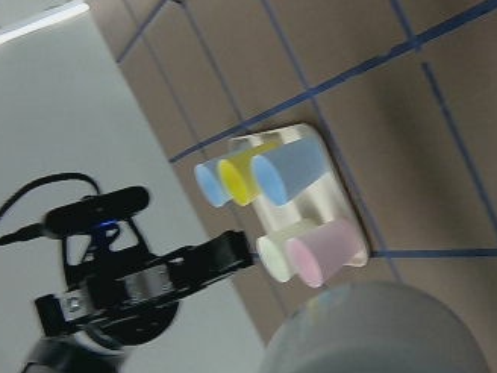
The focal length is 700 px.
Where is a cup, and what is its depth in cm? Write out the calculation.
Pixel: (320, 252)
Opposite edges: (294, 269), (357, 230)
Size in the image = √((357 − 294)² + (269 − 230)²) = 74 px
True size ≈ 10.8 cm
Depth = focal length × true size / size in the image = 700 × 10.8 / 74 = 102.2 cm
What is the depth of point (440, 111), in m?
0.72
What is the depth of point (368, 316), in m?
0.15
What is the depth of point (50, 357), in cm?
58.6
